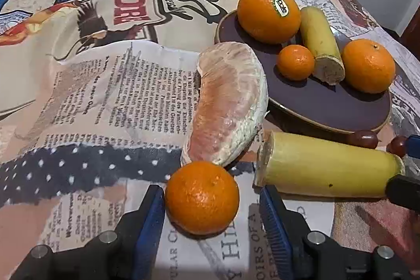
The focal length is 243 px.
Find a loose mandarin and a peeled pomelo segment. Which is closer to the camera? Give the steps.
Loose mandarin: at (202, 198), depth ≈ 10.4 cm
Peeled pomelo segment: at (228, 108), depth ≈ 14.4 cm
Compare the depths: 10.4 < 14.4
Closer to the camera: loose mandarin
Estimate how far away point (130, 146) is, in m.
0.138
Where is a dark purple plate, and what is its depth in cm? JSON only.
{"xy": [323, 108], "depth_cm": 19.2}
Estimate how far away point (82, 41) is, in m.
0.199
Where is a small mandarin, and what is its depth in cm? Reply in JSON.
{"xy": [295, 61], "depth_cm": 19.2}
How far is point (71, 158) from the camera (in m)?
0.124
